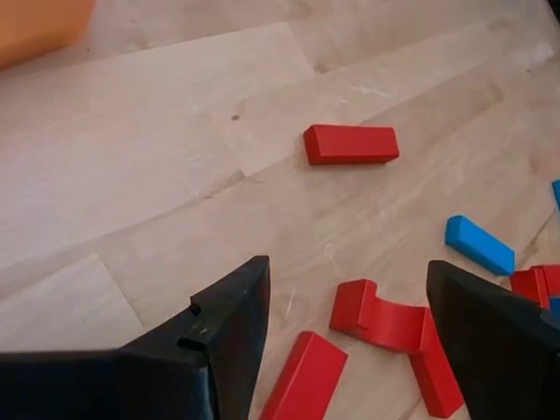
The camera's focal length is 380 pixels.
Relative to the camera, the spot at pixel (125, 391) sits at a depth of 38 mm.
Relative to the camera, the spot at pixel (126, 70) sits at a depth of 226 mm.
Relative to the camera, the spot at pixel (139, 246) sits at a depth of 204 mm.
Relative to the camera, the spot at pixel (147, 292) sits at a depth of 200 mm.
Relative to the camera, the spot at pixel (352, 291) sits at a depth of 236 mm.
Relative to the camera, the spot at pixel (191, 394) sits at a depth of 54 mm.
